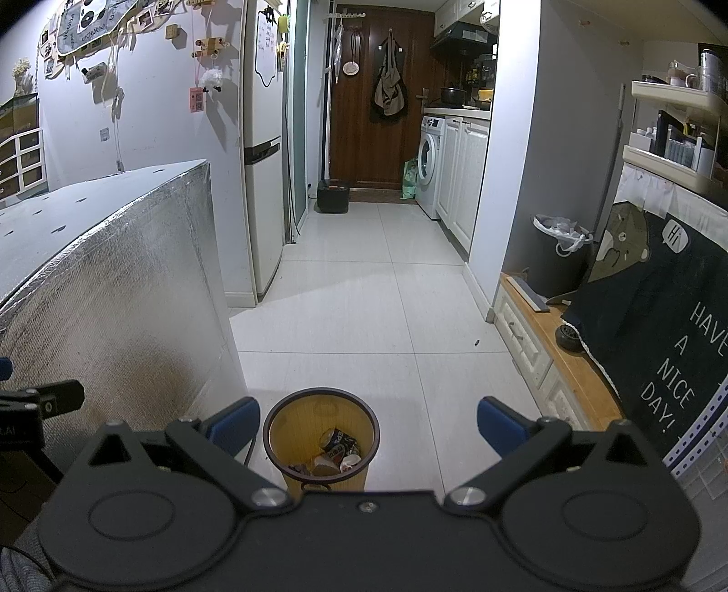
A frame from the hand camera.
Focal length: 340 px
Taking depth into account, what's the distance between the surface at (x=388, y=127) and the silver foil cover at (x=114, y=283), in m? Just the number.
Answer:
3.097
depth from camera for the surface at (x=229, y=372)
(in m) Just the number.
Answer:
0.763
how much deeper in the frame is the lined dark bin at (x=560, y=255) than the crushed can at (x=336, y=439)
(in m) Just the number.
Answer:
0.275
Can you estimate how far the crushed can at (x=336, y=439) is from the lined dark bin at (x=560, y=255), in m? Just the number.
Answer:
0.960
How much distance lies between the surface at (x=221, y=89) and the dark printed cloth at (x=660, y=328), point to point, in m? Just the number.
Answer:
1.547
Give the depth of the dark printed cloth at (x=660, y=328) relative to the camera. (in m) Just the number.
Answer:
0.597
